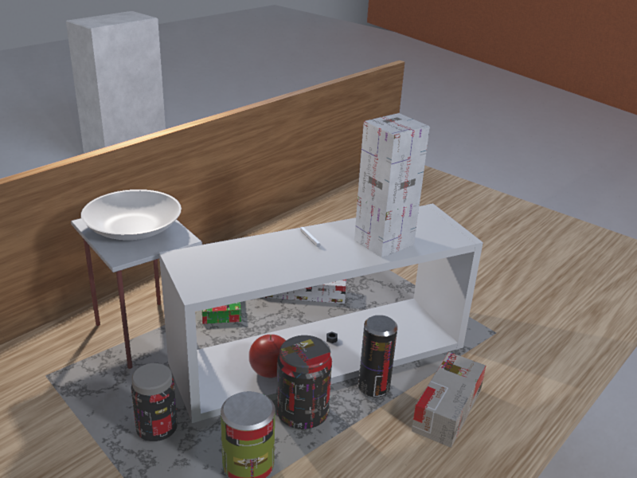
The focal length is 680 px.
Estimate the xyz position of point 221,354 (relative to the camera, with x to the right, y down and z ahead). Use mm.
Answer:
(-166, 198, 1167)

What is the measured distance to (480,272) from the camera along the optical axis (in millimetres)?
1462

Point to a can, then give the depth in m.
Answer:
[248, 435], 0.898 m

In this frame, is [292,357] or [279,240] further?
[279,240]

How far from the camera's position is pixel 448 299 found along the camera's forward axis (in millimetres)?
1225

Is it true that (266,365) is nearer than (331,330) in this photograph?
Yes

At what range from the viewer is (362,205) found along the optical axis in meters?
1.071

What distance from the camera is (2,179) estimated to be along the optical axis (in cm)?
113.1

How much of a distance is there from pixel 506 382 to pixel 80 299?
813 millimetres

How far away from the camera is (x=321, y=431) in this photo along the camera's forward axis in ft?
3.414

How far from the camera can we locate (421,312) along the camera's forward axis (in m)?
1.300

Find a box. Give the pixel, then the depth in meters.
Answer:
(390, 182), 1.007 meters

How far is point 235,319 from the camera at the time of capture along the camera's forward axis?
4.155 ft

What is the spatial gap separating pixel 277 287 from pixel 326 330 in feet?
0.909

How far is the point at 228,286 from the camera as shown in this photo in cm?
98.1

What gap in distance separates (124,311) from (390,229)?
44.3cm

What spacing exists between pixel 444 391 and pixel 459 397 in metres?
0.025

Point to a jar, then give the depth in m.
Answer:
(154, 402), 0.964 m

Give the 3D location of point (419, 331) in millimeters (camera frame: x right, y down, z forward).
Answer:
(185, 169, 1249)

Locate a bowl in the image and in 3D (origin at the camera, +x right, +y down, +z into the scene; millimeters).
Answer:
[130,214], at (-322, -42, 1165)

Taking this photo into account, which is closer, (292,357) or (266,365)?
(292,357)
